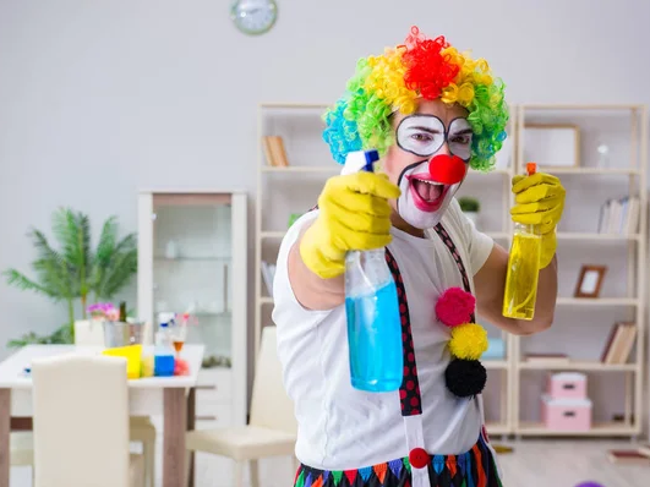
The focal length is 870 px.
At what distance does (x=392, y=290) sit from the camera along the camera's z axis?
45.5 inches

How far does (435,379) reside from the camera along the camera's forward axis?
137 centimetres

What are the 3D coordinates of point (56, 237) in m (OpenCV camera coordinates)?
(-1.61, -0.03, 5.27)

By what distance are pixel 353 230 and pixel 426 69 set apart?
378 mm

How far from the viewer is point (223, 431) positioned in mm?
3591

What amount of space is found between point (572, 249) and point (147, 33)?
2879mm

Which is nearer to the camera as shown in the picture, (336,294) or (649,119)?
(336,294)

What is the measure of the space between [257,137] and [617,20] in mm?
2306

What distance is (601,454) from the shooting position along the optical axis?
4795 millimetres

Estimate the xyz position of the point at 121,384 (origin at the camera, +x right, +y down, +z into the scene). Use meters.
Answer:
(-0.68, 0.48, 2.95)

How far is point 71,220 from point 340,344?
403 centimetres

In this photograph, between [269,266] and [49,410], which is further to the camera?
[269,266]

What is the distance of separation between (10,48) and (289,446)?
317cm

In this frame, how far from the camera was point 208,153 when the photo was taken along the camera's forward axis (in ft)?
17.4

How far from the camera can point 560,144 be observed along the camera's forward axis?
5144 millimetres

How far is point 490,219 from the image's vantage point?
5.33 meters

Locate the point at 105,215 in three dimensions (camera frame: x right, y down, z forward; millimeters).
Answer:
(-1329, -167, 5309)

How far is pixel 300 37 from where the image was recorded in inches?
208

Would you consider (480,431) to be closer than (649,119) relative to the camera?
Yes

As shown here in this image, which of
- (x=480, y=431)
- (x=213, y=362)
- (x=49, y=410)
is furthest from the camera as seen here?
(x=213, y=362)

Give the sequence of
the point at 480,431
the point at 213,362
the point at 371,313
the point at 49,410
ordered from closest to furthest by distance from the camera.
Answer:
the point at 371,313 < the point at 480,431 < the point at 49,410 < the point at 213,362

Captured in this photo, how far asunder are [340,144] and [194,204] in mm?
3604

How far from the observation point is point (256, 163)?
533 centimetres
